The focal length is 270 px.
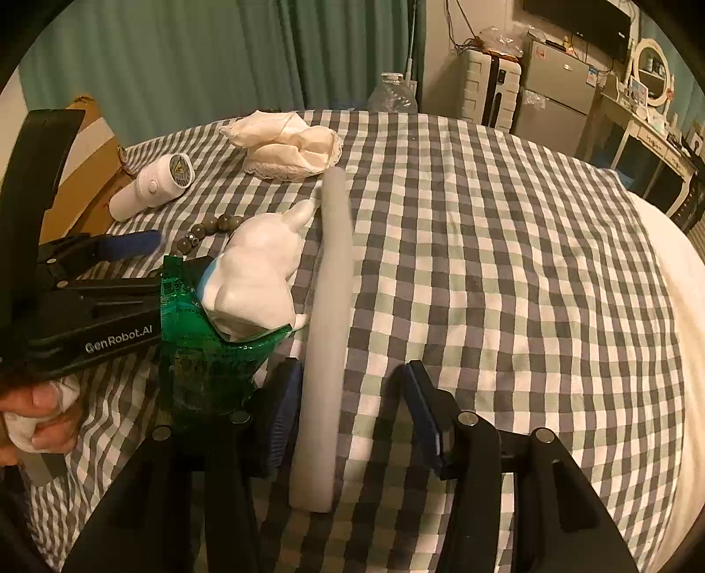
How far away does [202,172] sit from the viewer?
0.710ft

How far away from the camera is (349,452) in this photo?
0.317 ft

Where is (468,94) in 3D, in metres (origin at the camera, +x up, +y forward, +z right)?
(0.969, 0.947, 0.557)

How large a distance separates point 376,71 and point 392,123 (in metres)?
1.687

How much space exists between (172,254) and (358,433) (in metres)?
0.169

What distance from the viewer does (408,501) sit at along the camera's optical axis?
8.6cm

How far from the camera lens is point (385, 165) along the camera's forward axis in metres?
0.190

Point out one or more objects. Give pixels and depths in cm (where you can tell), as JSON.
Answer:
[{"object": "long pale foam tube", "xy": [328, 309], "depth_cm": 12.1}, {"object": "white handheld shaver", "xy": [154, 185], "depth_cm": 17.2}, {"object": "packet", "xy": [203, 353], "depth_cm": 8.3}, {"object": "rabbit", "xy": [260, 273], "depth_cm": 10.2}, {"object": "cloth-covered table", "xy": [485, 265], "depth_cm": 13.8}, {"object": "cardboard box", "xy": [88, 207]}]

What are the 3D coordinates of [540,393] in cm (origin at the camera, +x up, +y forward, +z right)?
(-4.6, 10.1, 9.0)

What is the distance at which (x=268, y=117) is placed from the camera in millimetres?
172

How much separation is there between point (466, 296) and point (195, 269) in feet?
0.419

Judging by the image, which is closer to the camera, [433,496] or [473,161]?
[433,496]

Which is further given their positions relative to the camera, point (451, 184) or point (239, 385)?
point (451, 184)

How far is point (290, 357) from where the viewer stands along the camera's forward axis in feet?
0.394

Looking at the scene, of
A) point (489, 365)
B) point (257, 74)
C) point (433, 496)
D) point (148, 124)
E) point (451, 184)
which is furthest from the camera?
point (257, 74)

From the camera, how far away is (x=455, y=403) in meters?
0.080

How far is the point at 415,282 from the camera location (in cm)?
13.5

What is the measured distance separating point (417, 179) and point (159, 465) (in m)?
0.209
